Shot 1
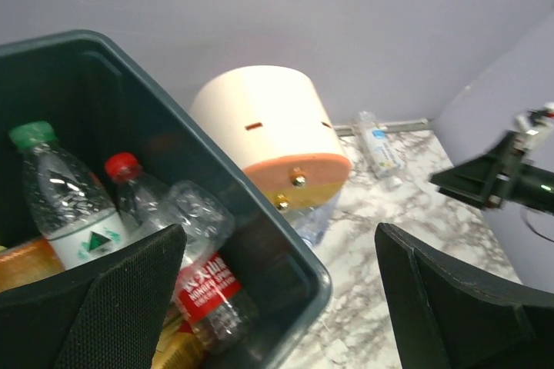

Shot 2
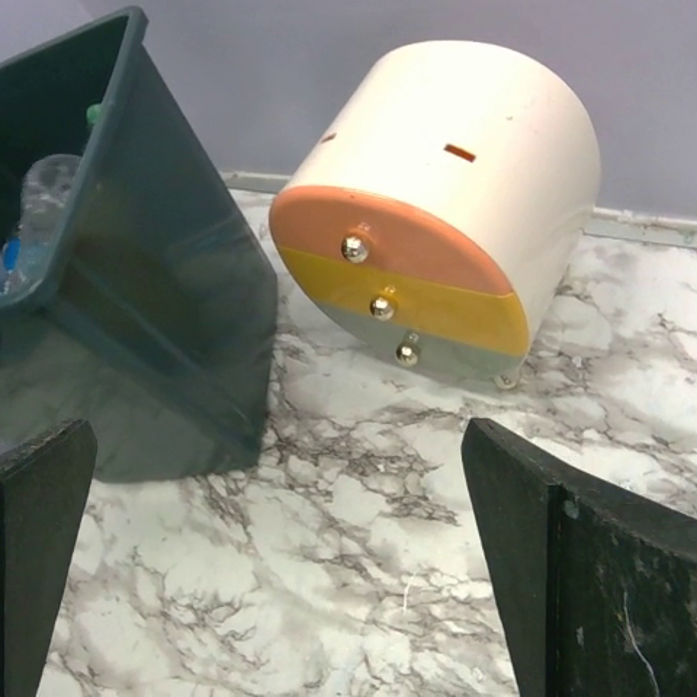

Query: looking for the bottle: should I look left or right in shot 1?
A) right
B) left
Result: B
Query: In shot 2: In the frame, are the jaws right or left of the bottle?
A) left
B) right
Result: B
